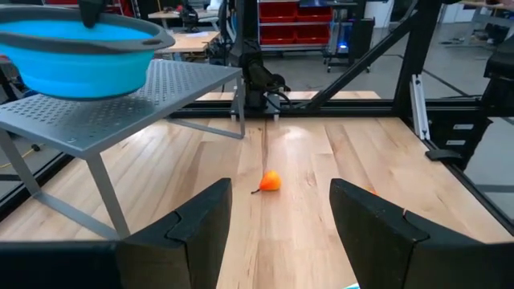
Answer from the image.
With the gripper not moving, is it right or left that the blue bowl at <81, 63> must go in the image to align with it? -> right
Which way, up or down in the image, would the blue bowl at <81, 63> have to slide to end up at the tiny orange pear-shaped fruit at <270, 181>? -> down
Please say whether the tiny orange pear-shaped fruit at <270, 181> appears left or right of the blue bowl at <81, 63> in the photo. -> right
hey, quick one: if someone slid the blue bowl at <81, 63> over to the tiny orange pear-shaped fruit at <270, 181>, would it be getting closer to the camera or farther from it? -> farther
